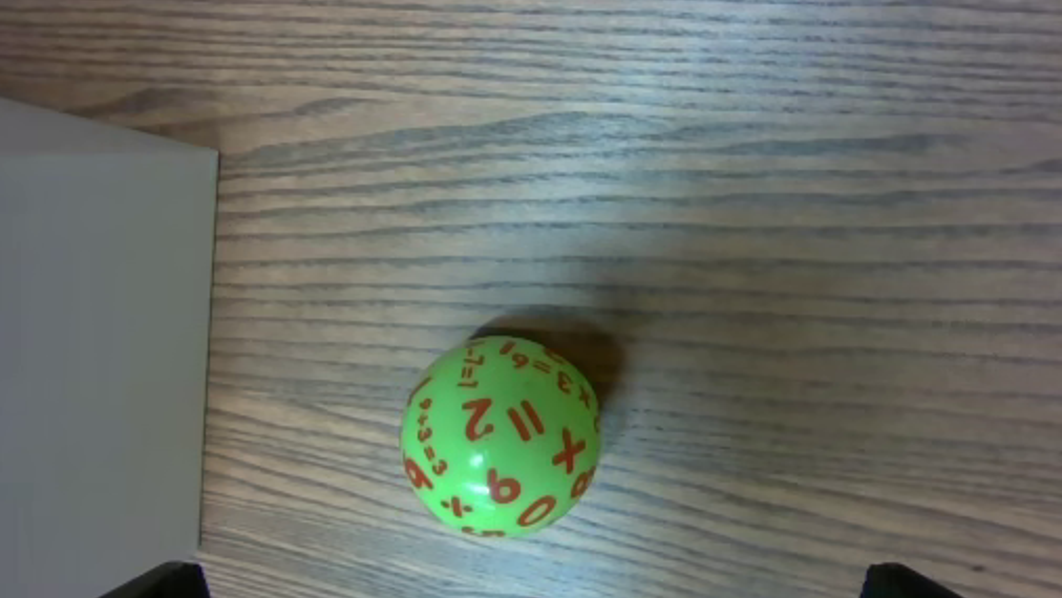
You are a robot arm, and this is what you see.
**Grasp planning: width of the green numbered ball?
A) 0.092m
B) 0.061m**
B

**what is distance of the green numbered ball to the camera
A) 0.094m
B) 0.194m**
B

